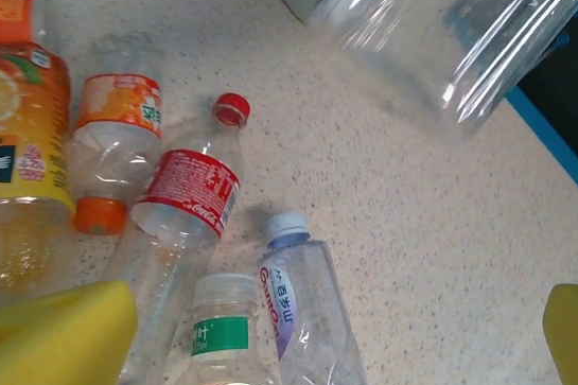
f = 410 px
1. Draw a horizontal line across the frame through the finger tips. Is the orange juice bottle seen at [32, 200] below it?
No.
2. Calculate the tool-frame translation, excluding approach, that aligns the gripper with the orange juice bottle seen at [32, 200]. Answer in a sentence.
It's 17.2 cm left and 5.5 cm down in the gripper's frame.
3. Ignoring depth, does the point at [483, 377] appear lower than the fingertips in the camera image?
Yes.
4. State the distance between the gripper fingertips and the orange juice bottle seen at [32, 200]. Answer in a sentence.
Measured at the fingertips, my distance to the orange juice bottle seen at [32, 200] is 21.8 cm.
